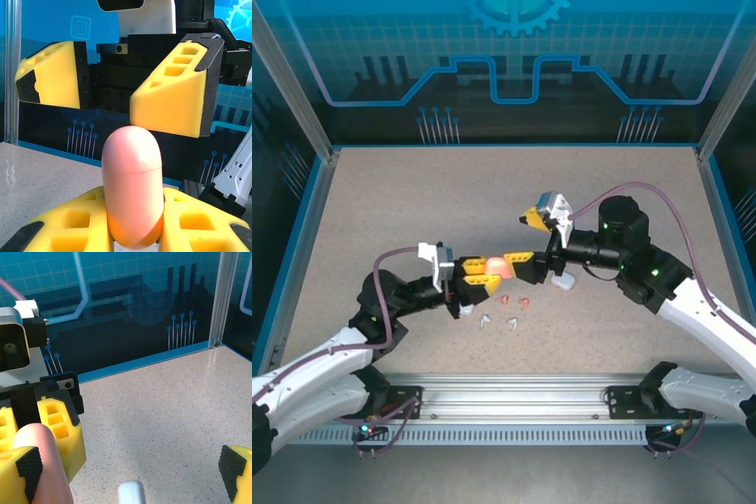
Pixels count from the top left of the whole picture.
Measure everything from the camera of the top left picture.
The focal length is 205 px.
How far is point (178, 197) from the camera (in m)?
0.08
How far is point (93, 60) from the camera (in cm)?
73.2
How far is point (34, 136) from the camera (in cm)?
85.6
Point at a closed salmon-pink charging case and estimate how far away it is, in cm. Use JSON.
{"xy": [133, 184], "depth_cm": 6.3}
